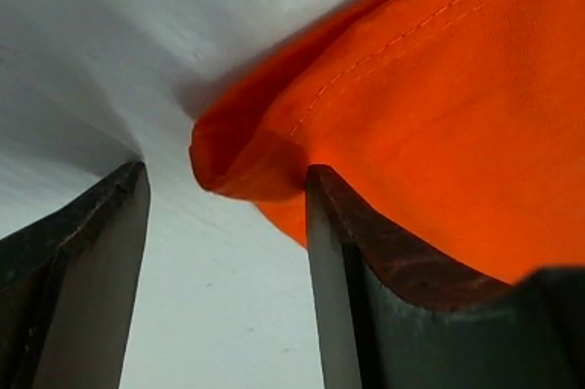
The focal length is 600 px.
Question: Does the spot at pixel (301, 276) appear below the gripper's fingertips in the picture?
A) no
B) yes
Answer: B

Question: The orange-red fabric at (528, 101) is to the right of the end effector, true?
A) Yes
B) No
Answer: A

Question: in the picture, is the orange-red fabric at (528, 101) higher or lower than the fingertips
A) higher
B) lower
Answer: A

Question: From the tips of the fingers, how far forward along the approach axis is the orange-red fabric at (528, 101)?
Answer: 2.2 centimeters

